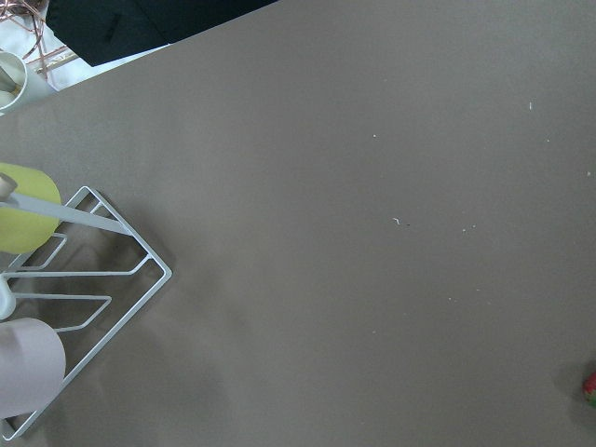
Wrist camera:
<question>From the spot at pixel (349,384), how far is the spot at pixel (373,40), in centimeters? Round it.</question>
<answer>34 cm.</answer>
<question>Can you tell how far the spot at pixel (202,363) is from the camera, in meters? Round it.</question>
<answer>0.42 m.</answer>
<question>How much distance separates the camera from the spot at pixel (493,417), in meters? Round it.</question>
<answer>0.37 m.</answer>
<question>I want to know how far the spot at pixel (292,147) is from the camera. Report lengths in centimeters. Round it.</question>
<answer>44 cm.</answer>
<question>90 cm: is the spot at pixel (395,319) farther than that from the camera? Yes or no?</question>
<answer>No.</answer>
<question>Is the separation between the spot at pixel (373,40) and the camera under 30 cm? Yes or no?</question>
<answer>No.</answer>
